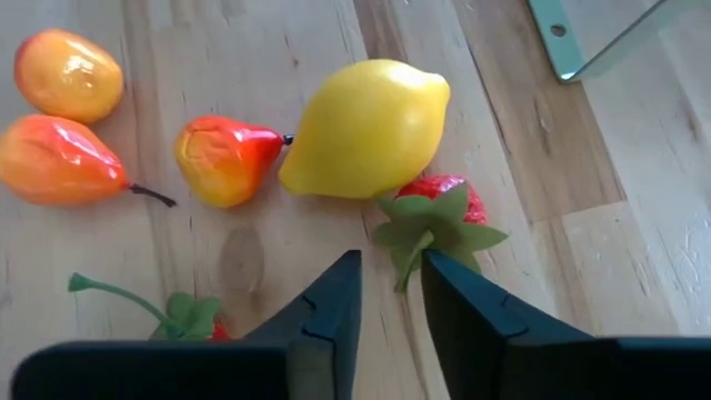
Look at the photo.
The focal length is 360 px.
the yellow lemon at pixel x=369, y=133, width
=> ~45 millimetres
Depth estimate for the red toy strawberry at pixel x=436, y=212, please.
=> ~108 millimetres
